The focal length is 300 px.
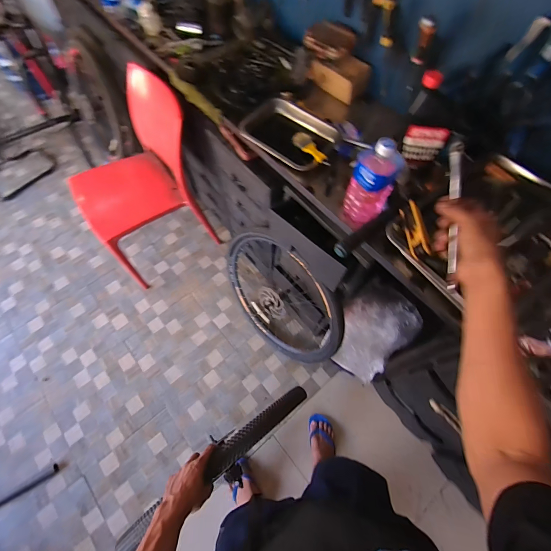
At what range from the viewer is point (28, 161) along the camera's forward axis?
1.96 meters

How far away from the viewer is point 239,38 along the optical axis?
1.08 metres

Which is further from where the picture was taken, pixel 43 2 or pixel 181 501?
pixel 43 2

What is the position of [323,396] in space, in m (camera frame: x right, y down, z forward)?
(0.223, 0.561, 1.377)

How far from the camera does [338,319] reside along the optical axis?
105.5cm

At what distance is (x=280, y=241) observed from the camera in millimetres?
1017

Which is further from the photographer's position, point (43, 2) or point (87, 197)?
point (43, 2)

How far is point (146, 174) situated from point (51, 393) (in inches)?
43.42

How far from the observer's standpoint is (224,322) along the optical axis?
1530 millimetres

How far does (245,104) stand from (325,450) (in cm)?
132.2

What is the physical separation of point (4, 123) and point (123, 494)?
86.45 inches

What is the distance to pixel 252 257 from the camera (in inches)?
65.52

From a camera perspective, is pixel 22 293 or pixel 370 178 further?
pixel 22 293

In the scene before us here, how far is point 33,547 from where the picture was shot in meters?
1.14

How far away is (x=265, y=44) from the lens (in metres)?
1.04

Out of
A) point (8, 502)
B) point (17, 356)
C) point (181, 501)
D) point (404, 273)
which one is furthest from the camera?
point (17, 356)

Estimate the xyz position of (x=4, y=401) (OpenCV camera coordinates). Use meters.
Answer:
(-1.241, 0.580, 1.366)

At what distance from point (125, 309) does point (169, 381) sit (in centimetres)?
45.5

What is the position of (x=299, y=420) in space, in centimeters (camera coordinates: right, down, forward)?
(10.8, 64.3, 132.2)

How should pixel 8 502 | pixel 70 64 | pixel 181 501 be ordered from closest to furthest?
pixel 181 501 < pixel 8 502 < pixel 70 64

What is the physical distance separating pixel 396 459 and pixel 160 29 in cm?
194.5

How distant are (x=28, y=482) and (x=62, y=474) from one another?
127 mm

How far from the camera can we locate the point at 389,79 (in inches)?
33.83
